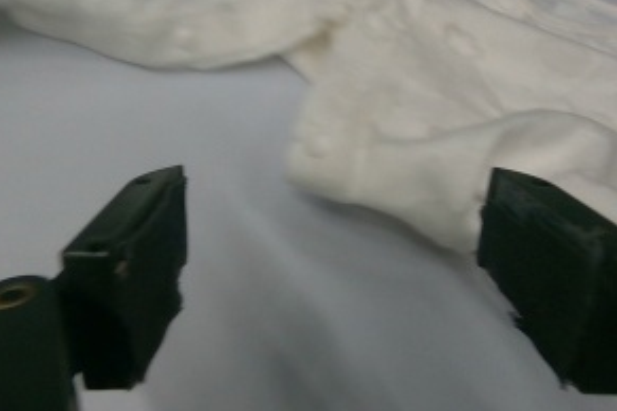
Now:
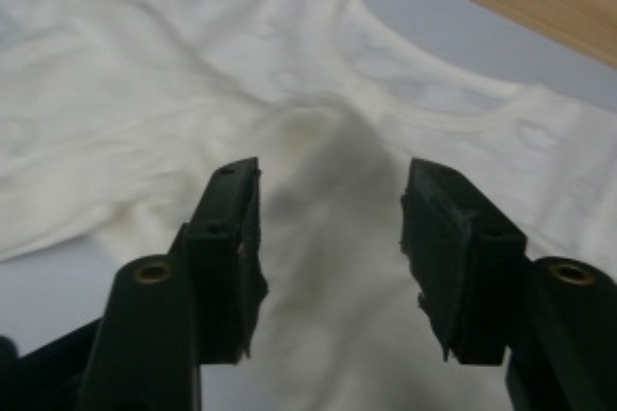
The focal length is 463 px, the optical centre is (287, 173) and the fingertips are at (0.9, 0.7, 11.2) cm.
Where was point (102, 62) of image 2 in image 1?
out of view
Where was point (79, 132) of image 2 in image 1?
out of view
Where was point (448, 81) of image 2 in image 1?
[576, 2]
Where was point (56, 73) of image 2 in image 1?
out of view
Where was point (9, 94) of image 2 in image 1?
out of view
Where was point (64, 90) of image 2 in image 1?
out of view
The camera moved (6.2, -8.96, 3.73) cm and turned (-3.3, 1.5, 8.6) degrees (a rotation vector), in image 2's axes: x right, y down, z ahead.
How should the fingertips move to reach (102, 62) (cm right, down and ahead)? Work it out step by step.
Match in image 1: out of view, so can't triangulate
Estimated depth ≈ 20.0 cm
Right of the camera = (x − centre x) × depth / focal length = (102 − 287) × 20.0 / 463 = -8.0 cm
Down from the camera = (y − centre y) × depth / focal length = (62 − 173) × 20.0 / 463 = -4.8 cm
From the fingertips = (right, down, depth) − fingertips = (-8.0, -4.8, 20.0) − (0.9, 0.7, 11.2) = (-8.9, -5.5, 8.8) cm
Between the fingers? no
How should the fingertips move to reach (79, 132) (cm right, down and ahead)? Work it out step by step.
Match in image 1: out of view, so can't triangulate
Estimated depth ≈ 18.6 cm
Right of the camera = (x − centre x) × depth / focal length = (79 − 287) × 18.6 / 463 = -8.4 cm
Down from the camera = (y − centre y) × depth / focal length = (132 − 173) × 18.6 / 463 = -1.6 cm
From the fingertips = (right, down, depth) − fingertips = (-8.4, -1.6, 18.6) − (0.9, 0.7, 11.2) = (-9.3, -2.3, 7.4) cm
Between the fingers? no
